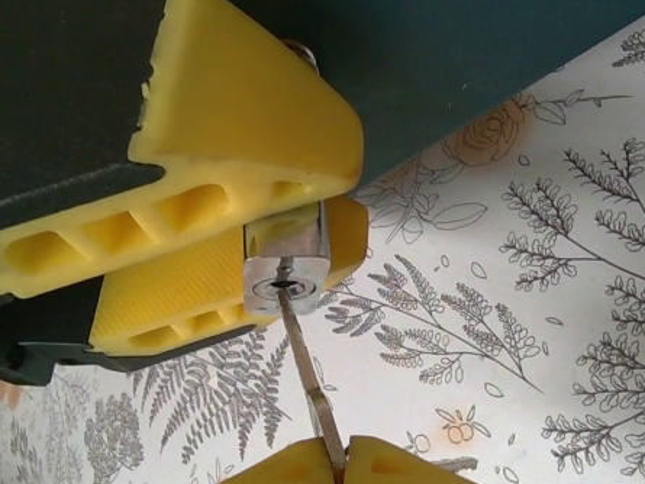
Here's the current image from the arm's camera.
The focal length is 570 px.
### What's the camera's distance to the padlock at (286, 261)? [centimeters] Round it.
10 cm or so.

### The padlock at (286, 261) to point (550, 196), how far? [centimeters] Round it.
I get 10 cm.

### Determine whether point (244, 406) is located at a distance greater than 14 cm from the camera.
yes

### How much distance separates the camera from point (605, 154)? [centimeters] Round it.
16 cm or so.

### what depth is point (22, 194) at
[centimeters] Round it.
It's about 7 cm away.

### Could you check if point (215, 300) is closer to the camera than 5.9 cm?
no

